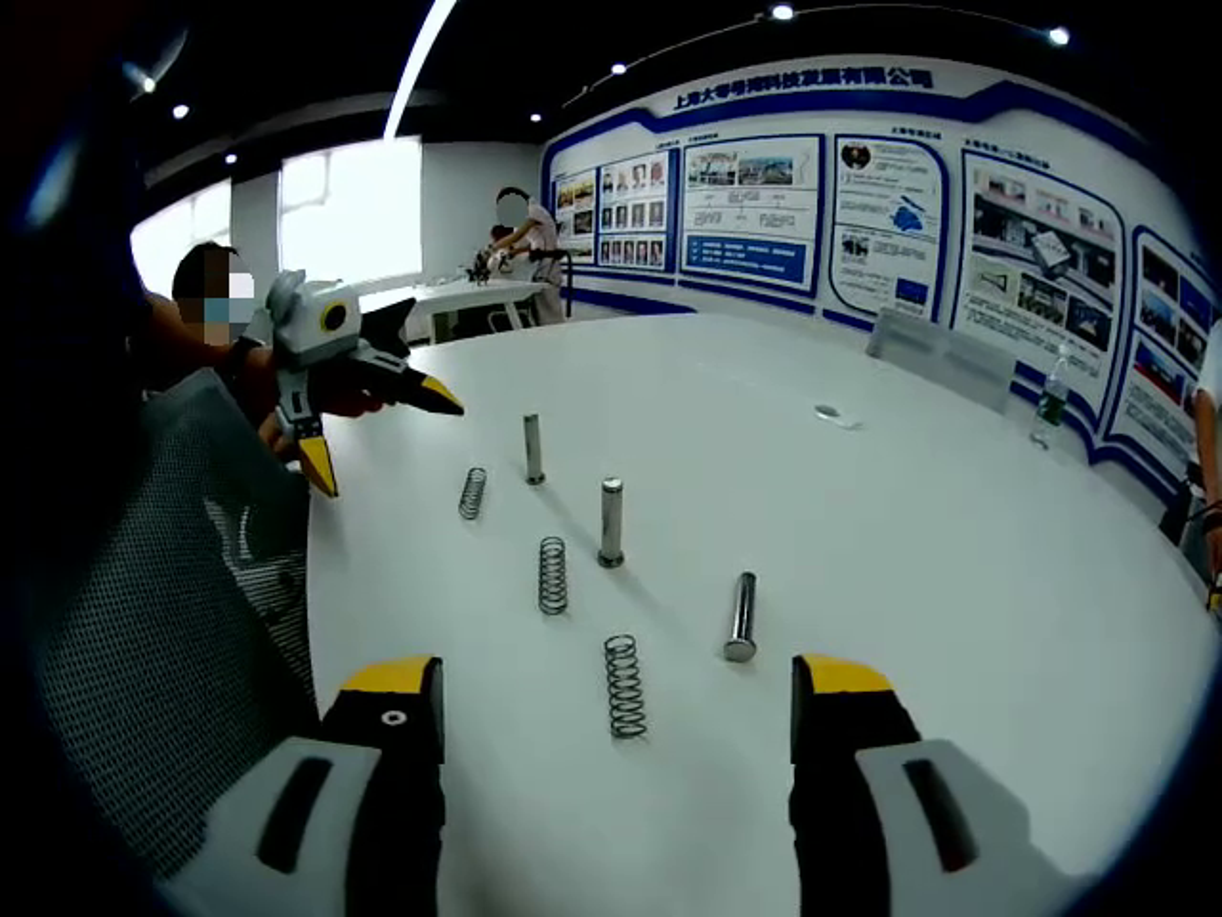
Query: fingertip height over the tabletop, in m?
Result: Approximately 0.062 m
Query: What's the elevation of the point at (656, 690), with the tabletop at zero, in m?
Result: Approximately 0.000 m
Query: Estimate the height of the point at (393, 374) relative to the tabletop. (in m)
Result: Approximately 0.090 m
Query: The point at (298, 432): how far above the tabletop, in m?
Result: Approximately 0.085 m
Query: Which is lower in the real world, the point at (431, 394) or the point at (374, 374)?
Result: The point at (431, 394)
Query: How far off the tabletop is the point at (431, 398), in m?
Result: Approximately 0.063 m
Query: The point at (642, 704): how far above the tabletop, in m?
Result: Approximately 0.000 m
